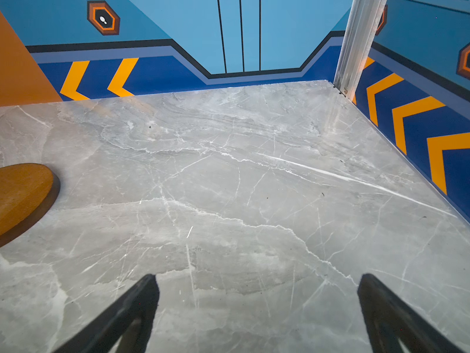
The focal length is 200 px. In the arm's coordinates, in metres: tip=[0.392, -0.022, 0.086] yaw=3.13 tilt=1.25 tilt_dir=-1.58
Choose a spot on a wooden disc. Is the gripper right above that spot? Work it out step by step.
Wooden disc: at (28, 194)
Spot straight below the gripper: (259, 319)
Gap right in the image ≈ -0.245 m
Gap up in the image ≈ 0.102 m
Image right, in the arm's axes = (cos(yaw), sin(yaw)) = (cos(3.13), sin(3.13)) = (-1.000, 0.012)
Image up, in the arm's axes = (-sin(yaw), cos(yaw)) = (-0.012, -1.000)
Move = gap right × image right + gap up × image up = -0.245 × (-1.000, 0.012) + 0.102 × (-0.012, -1.000) = (0.244, -0.105) m
New position = tip + move = (0.392, -0.022) + (0.244, -0.105) = (0.636, -0.127) m
Length of the move = √(0.244² + (-0.105)²) = 0.266 m
Lined up (within 0.02 m)? 0.266 ≥ 0.02, so no
